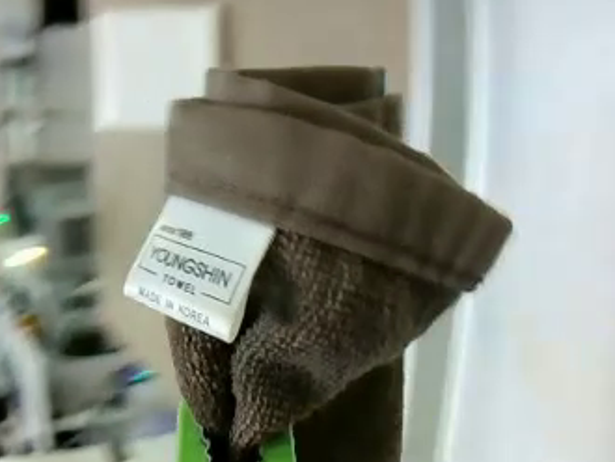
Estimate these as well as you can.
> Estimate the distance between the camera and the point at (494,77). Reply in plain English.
Close to 12.6 inches.
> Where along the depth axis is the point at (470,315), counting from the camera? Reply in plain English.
Close to 13.7 inches.
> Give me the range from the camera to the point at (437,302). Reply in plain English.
About 4.6 inches from the camera.
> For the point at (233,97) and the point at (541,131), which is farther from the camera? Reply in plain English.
The point at (541,131) is the more distant one.
